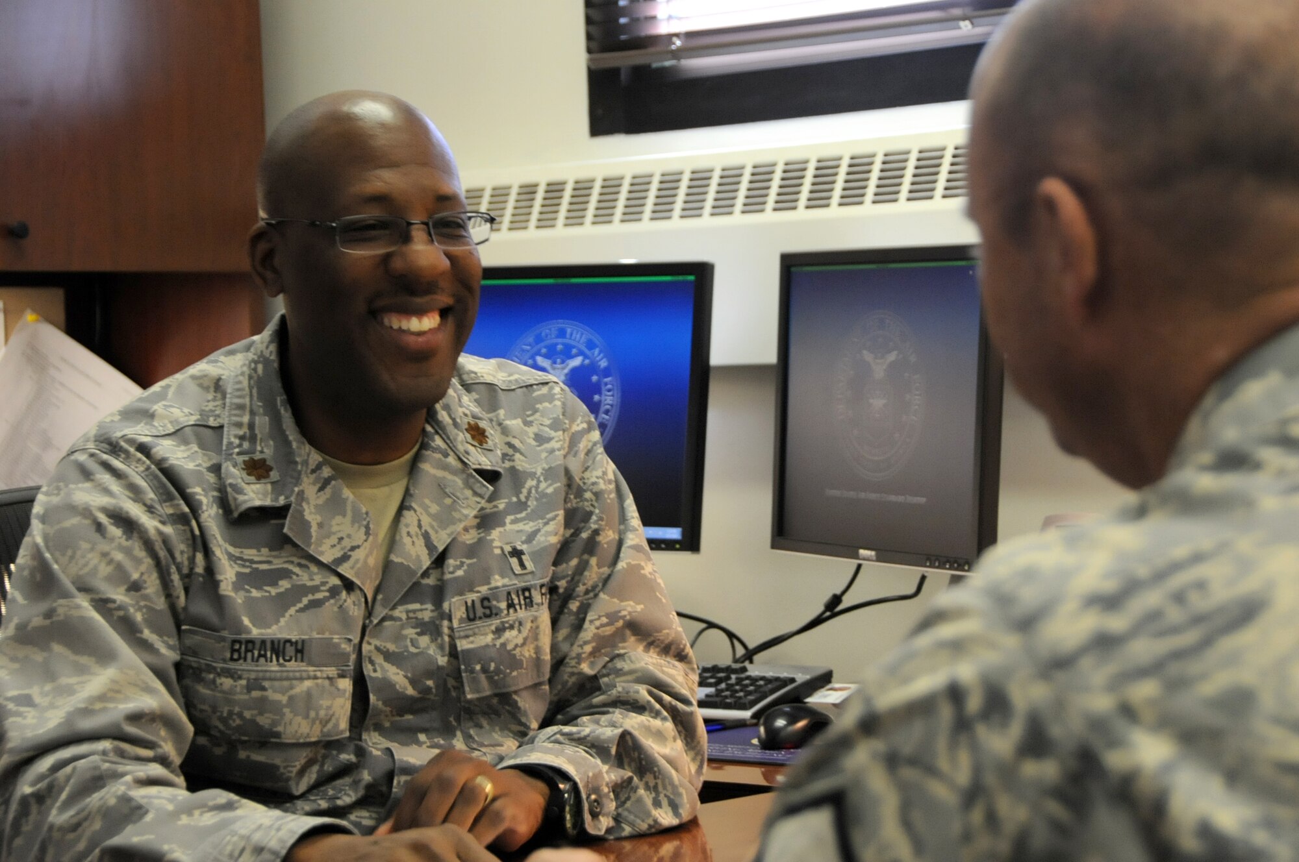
Do you think the u.s. air force tape @ 499,602 or the computer monitor @ 886,407 is closer to the camera? Return JSON.
Answer: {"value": "u.s. air force tape"}
For the spot at 1237,741 and the black keyboard @ 753,688, whose distance to the camera is larger? Return JSON.
Answer: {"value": "black keyboard @ 753,688"}
Depth estimate for the spot at 193,522, please. [m] Return JSON.
Answer: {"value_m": 1.85}
which of the spot at 1265,655 and the spot at 531,584 does the camera see from farther away
Return JSON.
Answer: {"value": "spot at 531,584"}
